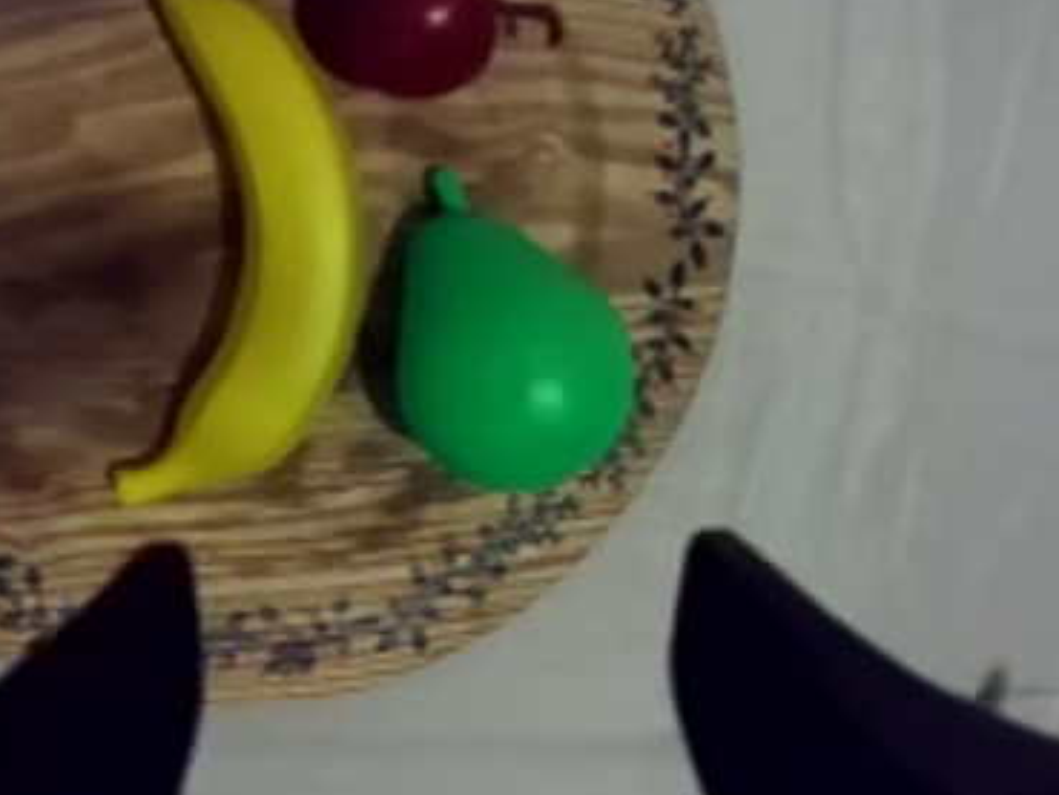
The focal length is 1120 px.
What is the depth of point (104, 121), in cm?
31.3
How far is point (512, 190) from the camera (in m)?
0.355
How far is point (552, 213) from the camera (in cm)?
36.0
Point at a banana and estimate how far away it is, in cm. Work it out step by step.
Location: (262, 231)
Edge pixels: (228, 481), (269, 18)
Apparent size = sqrt((269 - 228)^2 + (481 - 18)^2) = 465 px
Actual size ≈ 13.2 cm
Depth = focal length * actual size / apparent size = 1120 * 13.2 / 465 = 31.8 cm
